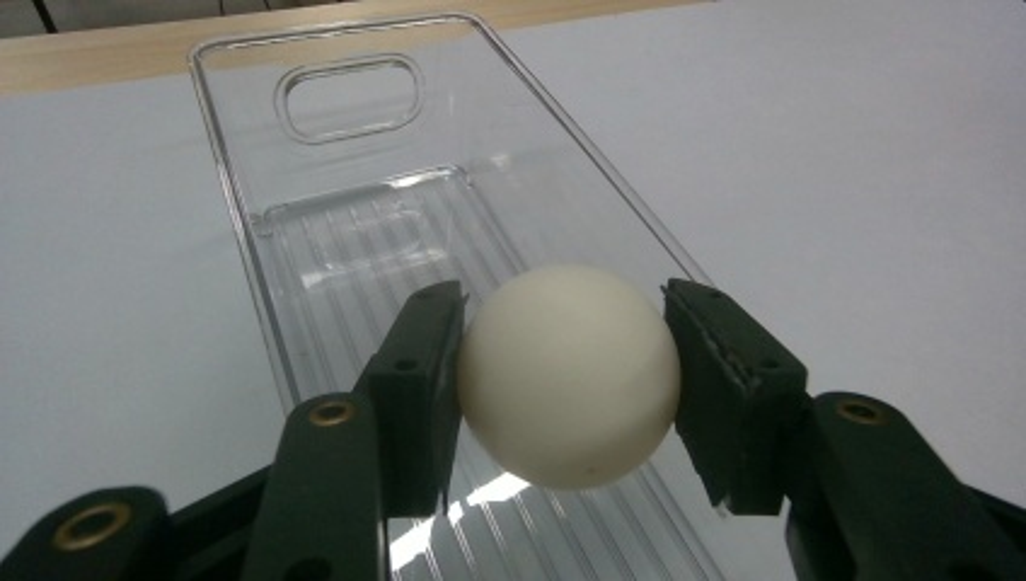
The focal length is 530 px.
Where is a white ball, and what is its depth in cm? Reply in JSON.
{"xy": [565, 371], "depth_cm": 7.3}
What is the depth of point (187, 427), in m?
0.168
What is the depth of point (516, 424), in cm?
7.7
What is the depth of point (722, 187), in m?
0.270
